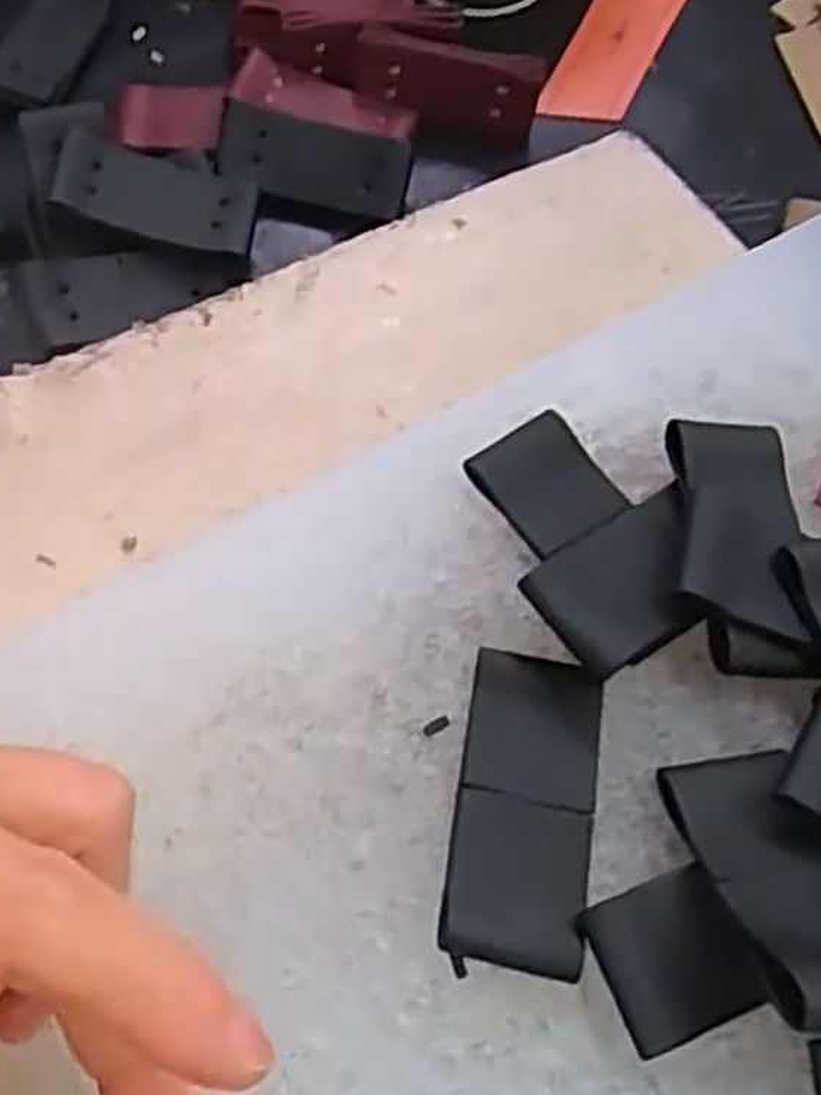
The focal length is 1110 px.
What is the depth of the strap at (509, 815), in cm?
22.2
